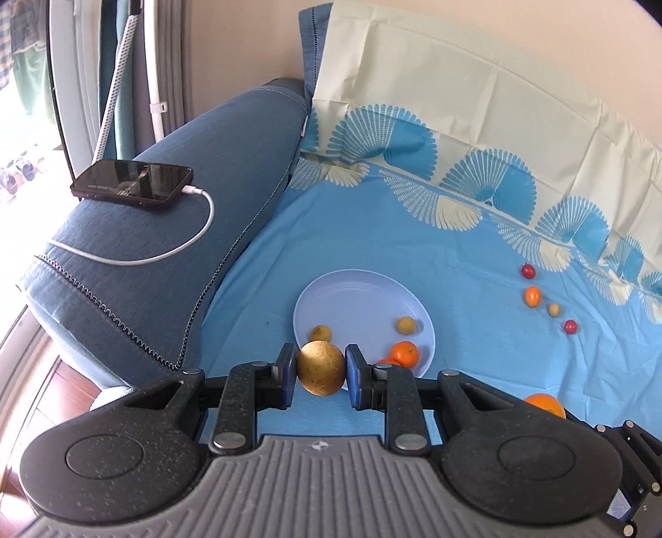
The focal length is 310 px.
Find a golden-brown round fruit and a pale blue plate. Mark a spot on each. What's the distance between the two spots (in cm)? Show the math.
Golden-brown round fruit: at (321, 367), depth ≈ 12.5 cm
Pale blue plate: at (356, 298), depth ≈ 44.6 cm
Gap in the image plane ≈ 5.0 cm
Depth gap = 44.6 - 12.5 = 32.1 cm
Straight-line distance = sqrt(gap in the image plane^2 + depth gap^2) = sqrt(5.0^2 + 32.1^2) = 32.5 cm
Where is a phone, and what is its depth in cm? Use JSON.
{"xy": [133, 184], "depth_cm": 29.2}
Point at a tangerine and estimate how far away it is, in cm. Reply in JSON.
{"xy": [404, 354], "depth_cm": 36.8}
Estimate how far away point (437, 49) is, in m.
0.50
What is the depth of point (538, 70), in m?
0.46
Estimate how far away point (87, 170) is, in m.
0.30
